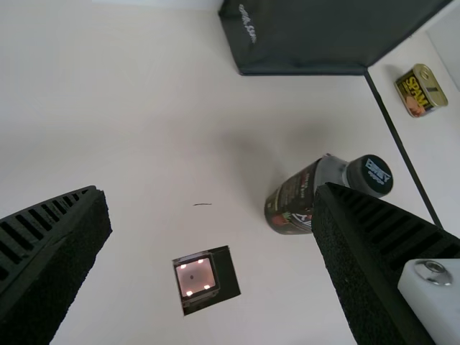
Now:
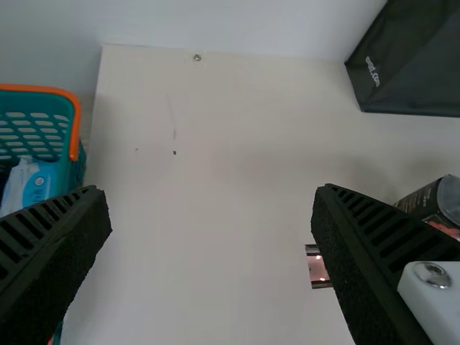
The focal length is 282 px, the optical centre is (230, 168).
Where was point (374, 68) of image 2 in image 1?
[248, 19]
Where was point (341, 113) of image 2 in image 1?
[216, 79]
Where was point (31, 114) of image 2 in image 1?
out of view
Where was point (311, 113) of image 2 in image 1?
[176, 81]
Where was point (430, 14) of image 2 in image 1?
out of view
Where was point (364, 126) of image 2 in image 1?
[243, 93]
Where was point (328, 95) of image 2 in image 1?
[199, 55]
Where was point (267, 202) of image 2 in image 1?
[115, 212]
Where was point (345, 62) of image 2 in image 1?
[218, 12]
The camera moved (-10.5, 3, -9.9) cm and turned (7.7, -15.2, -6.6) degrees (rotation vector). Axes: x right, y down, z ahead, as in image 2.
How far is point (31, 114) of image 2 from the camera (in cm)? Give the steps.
Match in image 1: out of view, so can't triangulate
Estimated depth ≈ 42.4 cm
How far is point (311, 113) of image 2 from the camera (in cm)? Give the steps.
Match in image 1: (176, 81)
Lens distortion: small
Corrected for the turn = (176, 81) rotated by (-7.7, 15.2, 6.6) degrees = (260, 121)
Shift in x = 260 − 311 = -51 px
Pixels from centre = 260 − 230 = 30 px
Depth = (focal length × move right − pixels from centre × move ahead) / shift = (282 × (-10.5) − 30 × (-9.9)) / (-51) = (-2961 − (-297)) / (-51) = -2664 / (-51) = 52.2 cm
